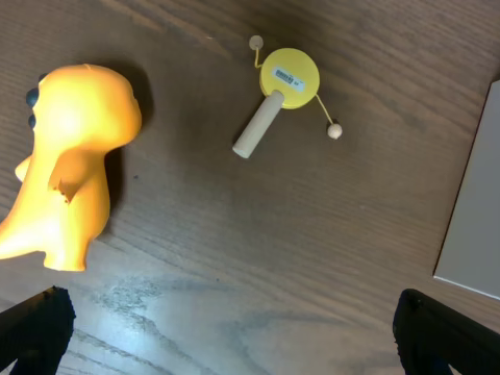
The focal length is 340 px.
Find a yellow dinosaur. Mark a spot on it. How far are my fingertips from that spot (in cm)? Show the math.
Where the fingertips would meet: at (225, 307), depth ≈ 9.5 cm
Yellow dinosaur: at (85, 119), depth ≈ 21.4 cm
Ahead = object depth - fingertip depth = 21.4 - 9.5 = 11.9 cm
Right of the fingertips ≈ -9.0 cm
Down from the fingertips ≈ -7.7 cm
Total distance = √(ahead² + right² + down²) = √(11.9² + (-9.0)² + (-7.7)²) = 16.8 cm
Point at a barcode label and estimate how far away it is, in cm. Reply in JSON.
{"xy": [280, 73], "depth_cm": 27.5}
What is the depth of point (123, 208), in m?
0.272
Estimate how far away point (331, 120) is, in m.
0.290
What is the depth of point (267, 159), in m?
0.284
